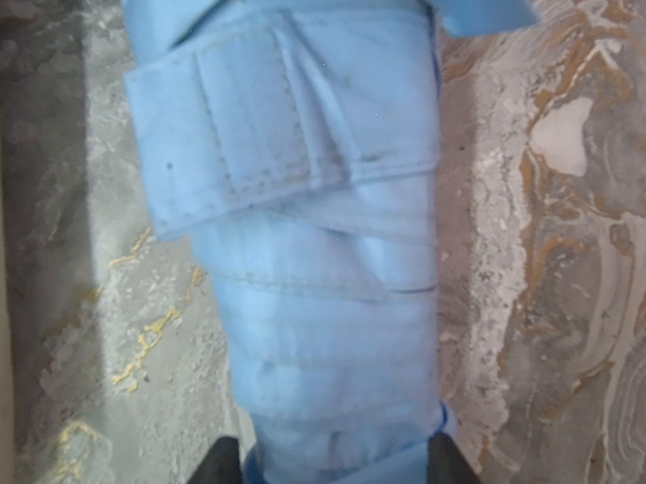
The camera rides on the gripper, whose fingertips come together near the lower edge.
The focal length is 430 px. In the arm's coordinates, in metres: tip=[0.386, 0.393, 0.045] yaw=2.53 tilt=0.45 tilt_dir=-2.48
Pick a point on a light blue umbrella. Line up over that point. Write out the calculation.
Light blue umbrella: pixel (311, 236)
Where the gripper would land: (330, 461)
Gap right in the image ≈ -0.006 m
Gap up in the image ≈ 0.046 m
Image right, in the arm's axes = (cos(yaw), sin(yaw)) = (cos(2.53), sin(2.53)) = (-0.819, 0.574)
Image up, in the arm's axes = (-sin(yaw), cos(yaw)) = (-0.574, -0.819)
Move = gap right · image right + gap up · image up = -0.006 · (-0.819, 0.574) + 0.046 · (-0.574, -0.819) = (-0.021, -0.041) m
Goal = tip + move = (0.386, 0.393) + (-0.021, -0.041) = (0.365, 0.352) m
Length of the move = √((-0.021)² + (-0.041)²) = 0.046 m
Lined up before the move (within 0.02 m)? 0.046 ≥ 0.02, so no
